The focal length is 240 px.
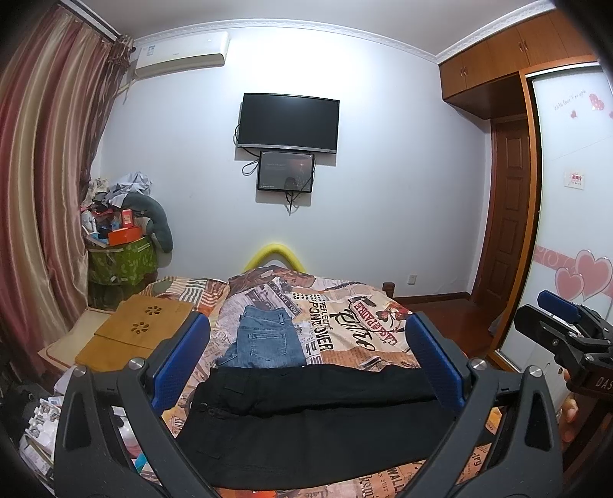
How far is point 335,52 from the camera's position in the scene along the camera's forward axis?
58.35 inches

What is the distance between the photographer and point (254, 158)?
164.0cm

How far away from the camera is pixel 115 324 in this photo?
63.2 centimetres

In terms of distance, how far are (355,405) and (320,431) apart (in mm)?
98

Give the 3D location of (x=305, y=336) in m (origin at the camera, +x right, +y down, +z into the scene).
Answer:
(-0.008, 0.292, 0.728)

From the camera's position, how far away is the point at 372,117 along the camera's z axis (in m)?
1.670

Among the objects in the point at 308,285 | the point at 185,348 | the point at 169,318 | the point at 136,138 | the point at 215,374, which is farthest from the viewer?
the point at 136,138

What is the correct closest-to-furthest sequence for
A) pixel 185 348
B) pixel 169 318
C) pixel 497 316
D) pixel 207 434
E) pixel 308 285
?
pixel 185 348 → pixel 207 434 → pixel 169 318 → pixel 308 285 → pixel 497 316

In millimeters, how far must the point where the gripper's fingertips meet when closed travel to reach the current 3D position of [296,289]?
870

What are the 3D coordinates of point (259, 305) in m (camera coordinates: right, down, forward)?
(-0.196, 0.237, 0.909)

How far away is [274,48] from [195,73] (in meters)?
0.683

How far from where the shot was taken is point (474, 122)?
70.37 inches

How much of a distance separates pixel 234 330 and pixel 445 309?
206.6 centimetres

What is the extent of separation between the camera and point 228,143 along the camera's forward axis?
1.583 m

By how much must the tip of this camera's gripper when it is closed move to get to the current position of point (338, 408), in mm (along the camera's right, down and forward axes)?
(61, 289, 257)

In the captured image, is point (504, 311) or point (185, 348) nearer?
point (185, 348)

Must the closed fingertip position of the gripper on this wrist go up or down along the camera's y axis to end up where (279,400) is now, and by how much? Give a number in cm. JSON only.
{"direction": "down", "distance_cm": 28.3}

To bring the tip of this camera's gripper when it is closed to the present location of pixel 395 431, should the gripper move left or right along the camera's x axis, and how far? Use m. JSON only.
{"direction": "right", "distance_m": 0.166}

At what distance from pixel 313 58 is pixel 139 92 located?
1.559 m

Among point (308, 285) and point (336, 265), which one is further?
point (336, 265)

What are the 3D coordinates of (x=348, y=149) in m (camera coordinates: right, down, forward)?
(0.314, -0.762, 1.714)

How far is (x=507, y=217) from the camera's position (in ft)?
5.445

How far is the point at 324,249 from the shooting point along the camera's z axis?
1.887 metres

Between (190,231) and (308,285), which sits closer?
(308,285)

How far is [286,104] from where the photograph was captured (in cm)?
150.1

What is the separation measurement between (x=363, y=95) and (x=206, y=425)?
2.153 metres

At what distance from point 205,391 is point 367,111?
2.019m
